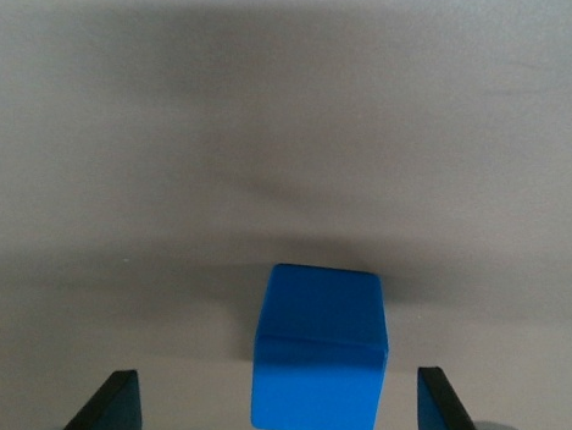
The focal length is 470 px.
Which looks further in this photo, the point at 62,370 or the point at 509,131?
the point at 62,370

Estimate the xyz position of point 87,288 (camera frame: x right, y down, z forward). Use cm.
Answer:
(-9.4, 3.5, 22.9)

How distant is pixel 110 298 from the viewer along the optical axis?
0.754ft

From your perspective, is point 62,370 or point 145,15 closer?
point 145,15

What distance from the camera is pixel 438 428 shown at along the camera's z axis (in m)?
0.123

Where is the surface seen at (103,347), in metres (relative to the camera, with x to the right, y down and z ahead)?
(-0.092, 0.067, 0.244)

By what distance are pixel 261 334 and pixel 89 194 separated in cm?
9.8

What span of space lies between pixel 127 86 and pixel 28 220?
8.1 cm

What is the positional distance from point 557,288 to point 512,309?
21mm

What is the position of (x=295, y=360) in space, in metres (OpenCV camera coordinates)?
(0.004, 0.052, 0.171)

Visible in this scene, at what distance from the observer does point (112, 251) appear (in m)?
0.218

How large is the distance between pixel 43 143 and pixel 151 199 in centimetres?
4.9

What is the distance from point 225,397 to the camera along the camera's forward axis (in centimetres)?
25.0

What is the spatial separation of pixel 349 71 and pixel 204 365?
160mm

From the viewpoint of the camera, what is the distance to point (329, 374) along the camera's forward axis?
17.1 cm

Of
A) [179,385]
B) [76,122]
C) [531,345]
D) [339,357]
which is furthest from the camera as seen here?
[179,385]

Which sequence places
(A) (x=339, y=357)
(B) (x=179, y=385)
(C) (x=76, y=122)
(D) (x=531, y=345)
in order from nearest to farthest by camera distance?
(A) (x=339, y=357) → (C) (x=76, y=122) → (D) (x=531, y=345) → (B) (x=179, y=385)

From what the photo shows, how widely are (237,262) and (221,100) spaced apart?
0.236 ft

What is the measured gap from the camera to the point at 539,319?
0.684 ft

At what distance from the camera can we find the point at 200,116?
0.186 meters

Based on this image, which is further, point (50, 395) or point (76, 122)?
point (50, 395)

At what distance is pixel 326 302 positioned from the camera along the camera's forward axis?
0.615 feet

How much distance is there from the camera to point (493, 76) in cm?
16.6
